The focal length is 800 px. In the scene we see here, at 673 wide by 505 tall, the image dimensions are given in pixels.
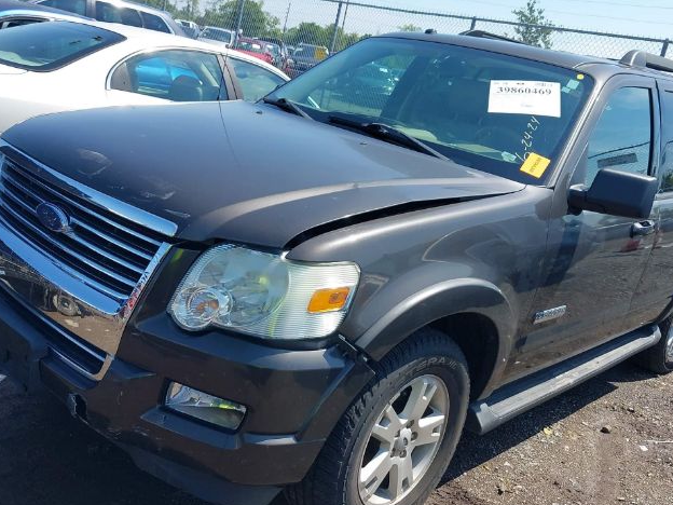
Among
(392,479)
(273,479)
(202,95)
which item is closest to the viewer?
(273,479)

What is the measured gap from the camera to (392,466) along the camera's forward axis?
2980 mm

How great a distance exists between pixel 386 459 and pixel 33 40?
4758mm

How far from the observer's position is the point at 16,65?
18.9 feet

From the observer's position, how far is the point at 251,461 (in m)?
2.45

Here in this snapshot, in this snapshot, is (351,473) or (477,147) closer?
(351,473)

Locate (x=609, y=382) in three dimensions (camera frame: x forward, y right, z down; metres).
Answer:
(5.46, 1.88, 0.90)

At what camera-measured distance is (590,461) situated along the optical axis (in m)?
4.18

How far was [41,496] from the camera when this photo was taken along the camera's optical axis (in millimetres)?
2989

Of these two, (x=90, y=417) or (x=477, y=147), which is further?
(x=477, y=147)

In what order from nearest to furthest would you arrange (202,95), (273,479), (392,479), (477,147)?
1. (273,479)
2. (392,479)
3. (477,147)
4. (202,95)

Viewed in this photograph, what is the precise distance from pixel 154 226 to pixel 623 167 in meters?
2.45

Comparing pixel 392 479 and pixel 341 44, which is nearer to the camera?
pixel 392 479

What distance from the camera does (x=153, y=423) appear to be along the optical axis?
8.09 feet

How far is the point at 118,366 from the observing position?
2.51 metres

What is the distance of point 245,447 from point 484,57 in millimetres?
2465

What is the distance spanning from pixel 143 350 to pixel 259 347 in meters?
0.37

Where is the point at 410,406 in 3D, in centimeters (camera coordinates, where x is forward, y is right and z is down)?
(296, 28, 57)

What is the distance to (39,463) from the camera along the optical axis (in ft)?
10.5

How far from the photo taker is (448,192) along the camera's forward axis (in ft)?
9.88

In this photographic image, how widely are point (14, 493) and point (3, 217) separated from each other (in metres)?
1.05

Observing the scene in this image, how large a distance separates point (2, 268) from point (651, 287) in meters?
3.39

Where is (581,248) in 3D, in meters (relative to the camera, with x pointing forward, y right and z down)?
(3.55, 1.09, -0.02)
